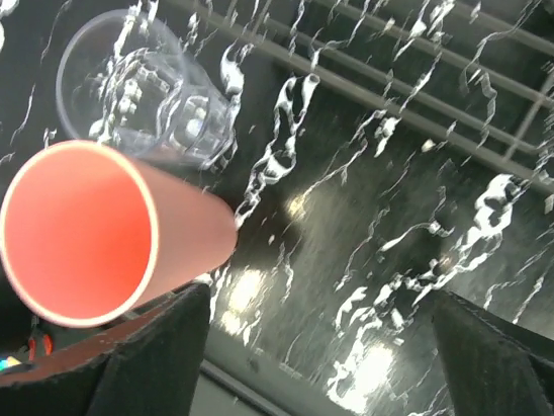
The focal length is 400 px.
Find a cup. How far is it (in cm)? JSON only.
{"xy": [102, 232], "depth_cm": 23.9}
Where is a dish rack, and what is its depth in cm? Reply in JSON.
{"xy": [257, 32], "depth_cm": 29.8}
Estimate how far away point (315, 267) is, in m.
0.30
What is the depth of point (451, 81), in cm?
27.4
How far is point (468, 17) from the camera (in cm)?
27.0
